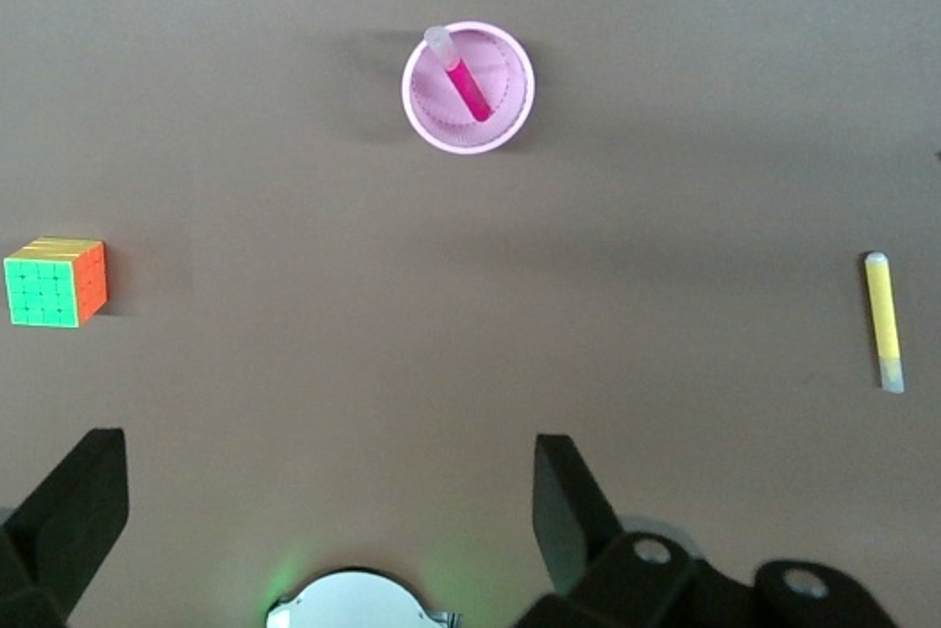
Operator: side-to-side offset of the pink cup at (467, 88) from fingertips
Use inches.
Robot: For the pink cup at (467, 88): 3.1 in right.
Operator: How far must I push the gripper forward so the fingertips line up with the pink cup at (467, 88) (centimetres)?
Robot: 35.9 cm or so.
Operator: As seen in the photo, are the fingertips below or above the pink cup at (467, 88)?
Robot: In the photo, the fingertips are below the pink cup at (467, 88).
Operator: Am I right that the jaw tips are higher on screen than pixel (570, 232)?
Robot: No.
